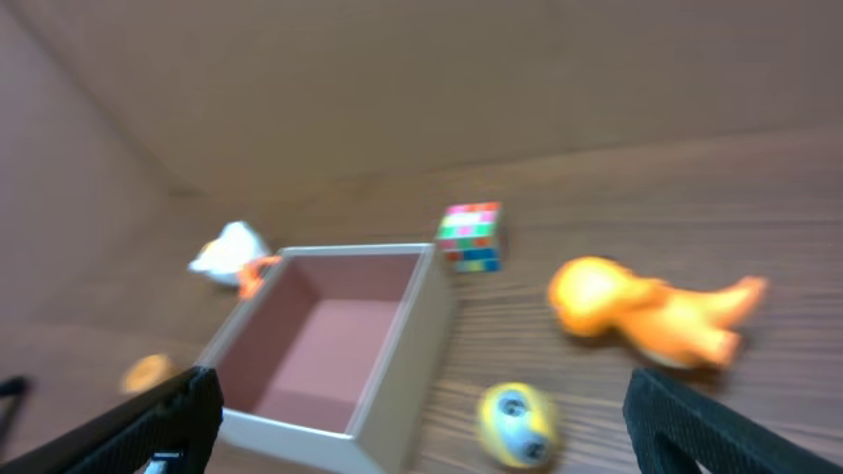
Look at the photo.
Q1. Must the gripper travel right to line up horizontally with the orange dinosaur toy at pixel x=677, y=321, which stays where it is? Format: JSON
A1. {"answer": true}

Q2. Tell me if the colour-tiled puzzle cube at pixel x=469, y=229 is on the right or left side of the gripper as shown in the photo. Format: JSON
A2. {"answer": "right"}

Q3. Relative to where the orange dinosaur toy is, is the colour-tiled puzzle cube at pixel x=469, y=229 farther from the lens or closer to it? Format: JSON
A3. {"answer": "farther"}

Q4. When the colour-tiled puzzle cube at pixel x=469, y=229 is moved to the orange dinosaur toy, is the motion up or down in the image? Format: JSON
A4. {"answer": "down"}

